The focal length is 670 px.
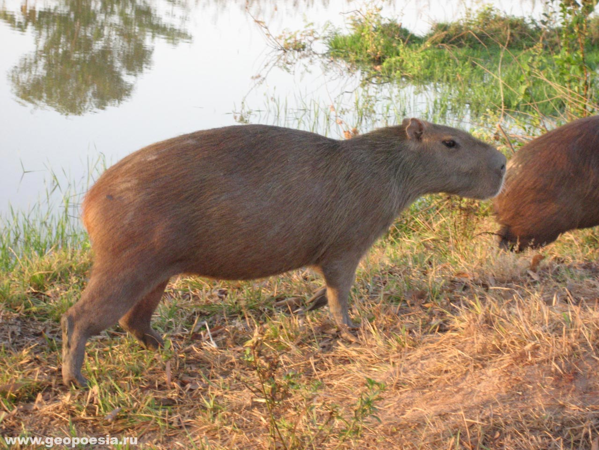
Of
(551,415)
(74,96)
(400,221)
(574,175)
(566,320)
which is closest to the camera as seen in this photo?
(551,415)

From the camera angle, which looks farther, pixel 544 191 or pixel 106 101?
pixel 106 101

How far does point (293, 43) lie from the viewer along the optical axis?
13391mm

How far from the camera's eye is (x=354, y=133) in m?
6.64

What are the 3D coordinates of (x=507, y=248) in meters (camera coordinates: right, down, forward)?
(1.68, 0.19, 5.45)

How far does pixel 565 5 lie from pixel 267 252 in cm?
478

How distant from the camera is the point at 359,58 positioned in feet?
42.3

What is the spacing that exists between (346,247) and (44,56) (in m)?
8.52

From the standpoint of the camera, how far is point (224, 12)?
57.8ft

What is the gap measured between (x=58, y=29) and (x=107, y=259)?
10.7 m

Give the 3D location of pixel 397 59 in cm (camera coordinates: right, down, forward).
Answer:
(179, -302, 1232)

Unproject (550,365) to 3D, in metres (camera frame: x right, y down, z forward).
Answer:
(1.05, 0.59, 2.83)

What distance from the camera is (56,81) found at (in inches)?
379

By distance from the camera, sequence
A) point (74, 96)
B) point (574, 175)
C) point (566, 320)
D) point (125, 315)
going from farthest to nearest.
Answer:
point (74, 96) → point (574, 175) → point (125, 315) → point (566, 320)

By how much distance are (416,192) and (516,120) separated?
3.93 meters

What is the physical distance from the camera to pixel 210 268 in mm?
3457

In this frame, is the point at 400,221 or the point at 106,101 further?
the point at 106,101

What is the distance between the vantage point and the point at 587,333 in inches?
114

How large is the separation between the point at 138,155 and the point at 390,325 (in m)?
1.64

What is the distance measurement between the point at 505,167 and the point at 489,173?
154 millimetres

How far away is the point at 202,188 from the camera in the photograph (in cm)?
332

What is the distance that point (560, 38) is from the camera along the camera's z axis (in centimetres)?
1227

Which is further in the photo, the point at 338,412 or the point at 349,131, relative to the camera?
the point at 349,131
